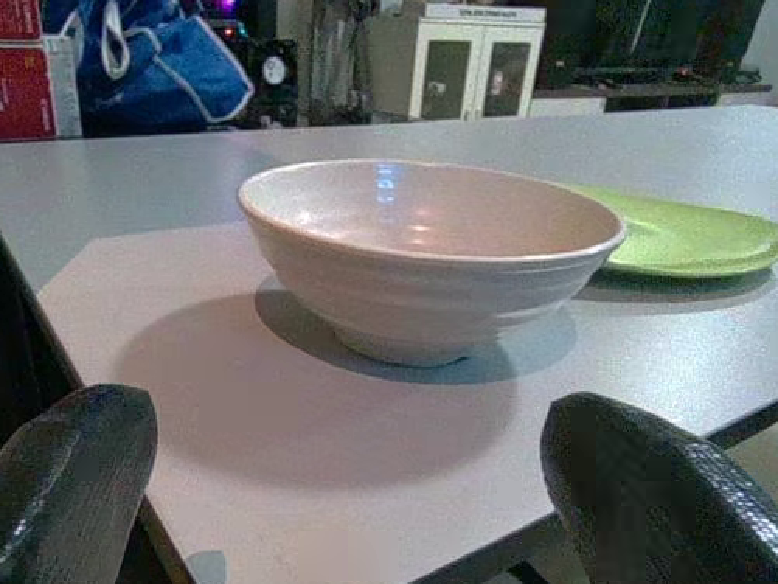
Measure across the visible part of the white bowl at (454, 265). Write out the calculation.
Actual size ≈ 12.2 cm
Edge pixels: (262, 254), (591, 273)
Apparent size = √((591 − 262)² + (273 − 254)²) = 330 px
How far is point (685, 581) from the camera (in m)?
0.069
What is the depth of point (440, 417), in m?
0.251
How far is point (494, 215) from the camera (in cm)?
32.6
